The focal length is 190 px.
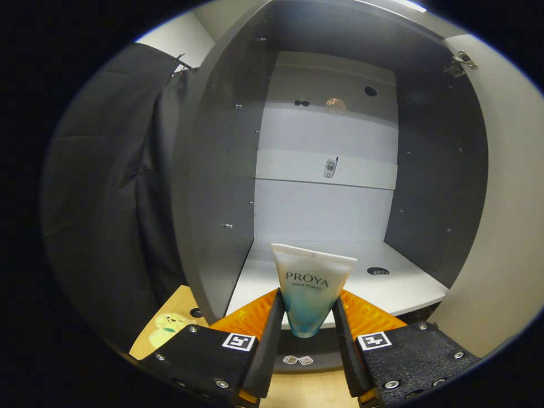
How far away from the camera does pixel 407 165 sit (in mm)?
332

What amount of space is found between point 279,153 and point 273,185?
0.261 ft

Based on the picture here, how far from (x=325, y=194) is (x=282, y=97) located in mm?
288

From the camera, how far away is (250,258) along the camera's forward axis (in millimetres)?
328

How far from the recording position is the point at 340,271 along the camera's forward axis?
0.09m

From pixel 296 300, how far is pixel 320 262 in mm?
42

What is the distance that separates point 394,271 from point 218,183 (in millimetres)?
331

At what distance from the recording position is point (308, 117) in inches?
14.98

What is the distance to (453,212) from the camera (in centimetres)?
19.0

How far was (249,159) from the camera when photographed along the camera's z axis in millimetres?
323

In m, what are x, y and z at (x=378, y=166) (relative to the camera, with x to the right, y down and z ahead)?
(0.248, -0.105, 0.380)

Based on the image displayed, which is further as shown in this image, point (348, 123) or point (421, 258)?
point (348, 123)

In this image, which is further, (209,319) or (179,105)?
(179,105)

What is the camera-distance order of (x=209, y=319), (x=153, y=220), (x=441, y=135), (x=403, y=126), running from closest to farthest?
(x=209, y=319) → (x=441, y=135) → (x=403, y=126) → (x=153, y=220)

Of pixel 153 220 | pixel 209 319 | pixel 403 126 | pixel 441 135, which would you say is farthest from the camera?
pixel 153 220

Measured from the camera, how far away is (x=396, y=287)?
218mm

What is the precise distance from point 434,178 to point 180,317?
74.7cm

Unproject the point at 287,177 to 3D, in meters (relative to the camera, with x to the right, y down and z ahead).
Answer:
(0.032, -0.067, 0.400)

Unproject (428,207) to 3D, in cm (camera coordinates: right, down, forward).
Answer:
(29.1, 0.5, 26.0)

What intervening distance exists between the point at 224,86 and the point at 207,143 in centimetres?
7.0

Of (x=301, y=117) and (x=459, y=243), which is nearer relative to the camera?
(x=459, y=243)

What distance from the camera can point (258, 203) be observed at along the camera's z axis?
414 mm

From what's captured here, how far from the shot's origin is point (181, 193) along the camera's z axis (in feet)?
0.39
